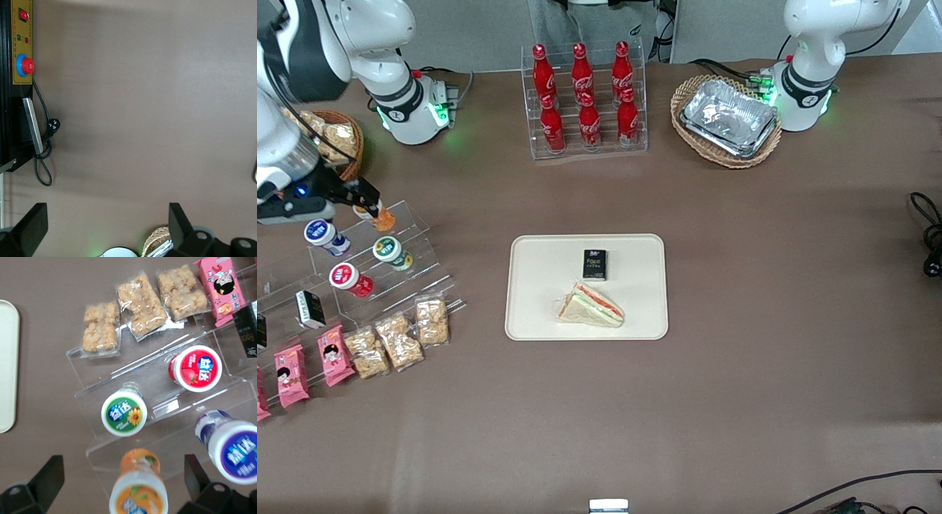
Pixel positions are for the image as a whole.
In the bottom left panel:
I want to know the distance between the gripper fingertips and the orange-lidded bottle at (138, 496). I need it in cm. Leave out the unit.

6.0

